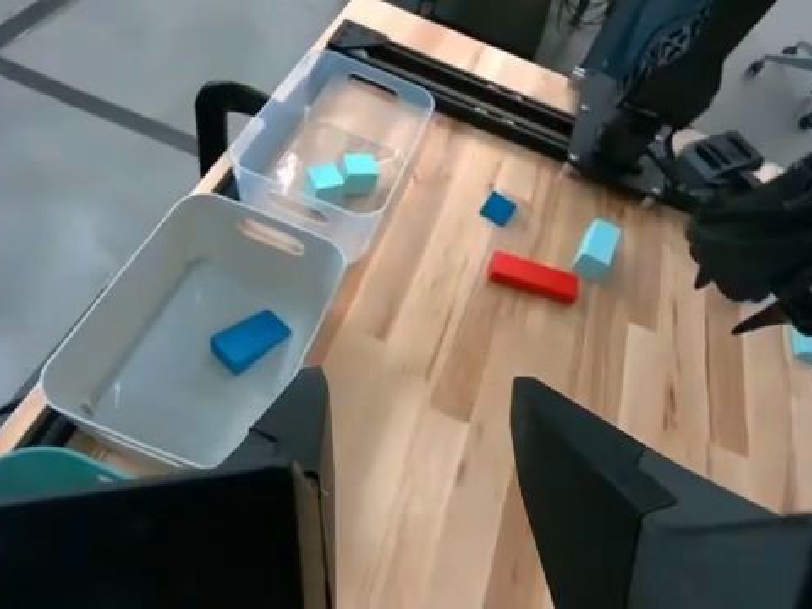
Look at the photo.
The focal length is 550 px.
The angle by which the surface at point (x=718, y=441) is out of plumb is 90 deg.
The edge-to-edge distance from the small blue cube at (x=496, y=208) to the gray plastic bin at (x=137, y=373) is 8 inches.
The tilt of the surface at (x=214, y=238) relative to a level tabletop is 82 deg.
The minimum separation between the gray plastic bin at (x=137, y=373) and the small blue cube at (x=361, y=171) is 4 inches.
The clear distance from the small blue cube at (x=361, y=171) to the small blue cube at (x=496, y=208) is 5 inches.
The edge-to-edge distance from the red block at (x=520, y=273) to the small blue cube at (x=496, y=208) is 2 inches.
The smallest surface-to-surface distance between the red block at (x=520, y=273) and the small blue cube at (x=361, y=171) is 5 inches.
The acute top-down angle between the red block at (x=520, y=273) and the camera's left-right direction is 13 deg.
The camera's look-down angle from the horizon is 56 deg.
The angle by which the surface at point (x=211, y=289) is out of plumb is 88 deg.
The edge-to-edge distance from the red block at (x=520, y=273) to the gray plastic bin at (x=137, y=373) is 6 inches.
